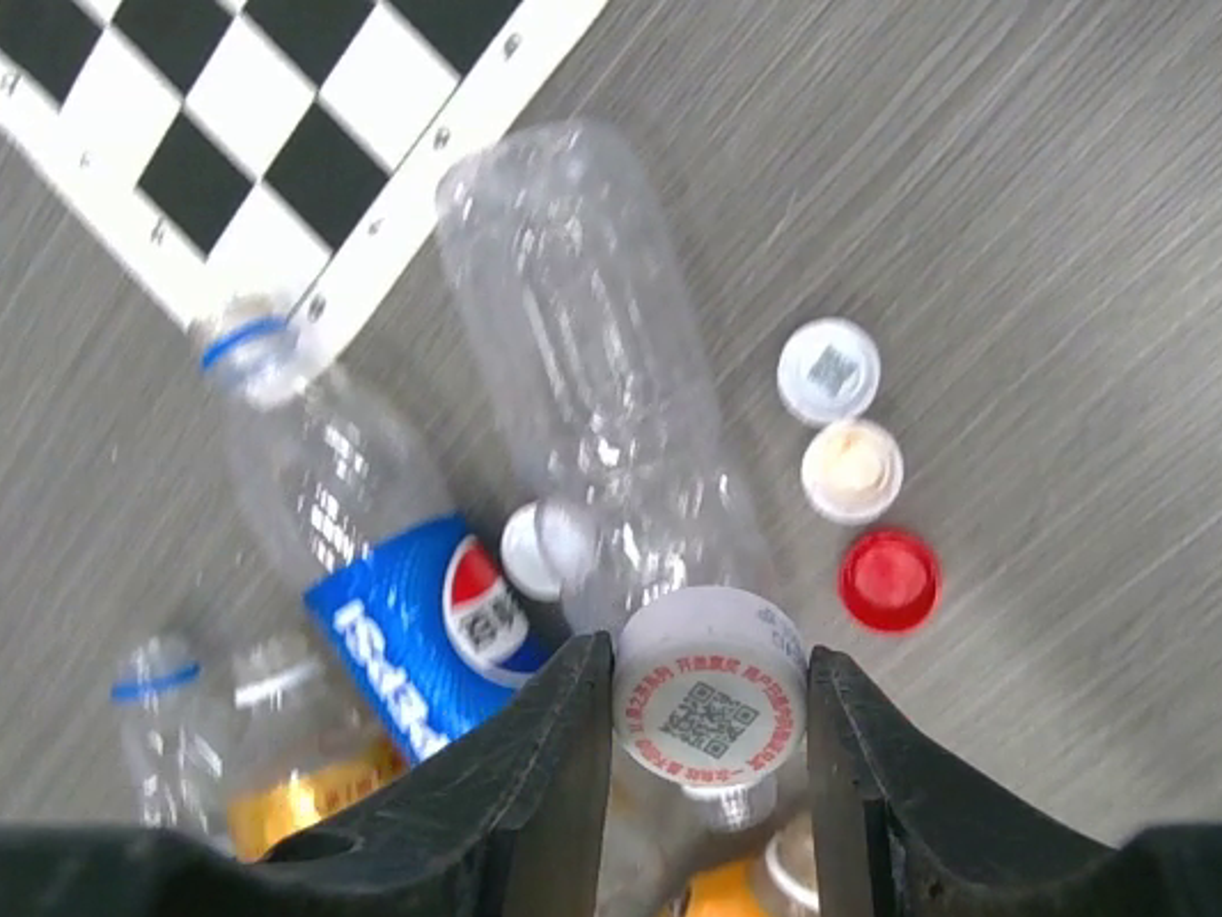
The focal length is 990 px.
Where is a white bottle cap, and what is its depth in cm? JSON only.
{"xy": [826, 367], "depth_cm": 29.6}
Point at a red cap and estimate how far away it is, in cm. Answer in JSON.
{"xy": [888, 578], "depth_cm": 31.3}
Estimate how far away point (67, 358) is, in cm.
37.6
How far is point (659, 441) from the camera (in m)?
0.28
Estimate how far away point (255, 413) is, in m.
0.31
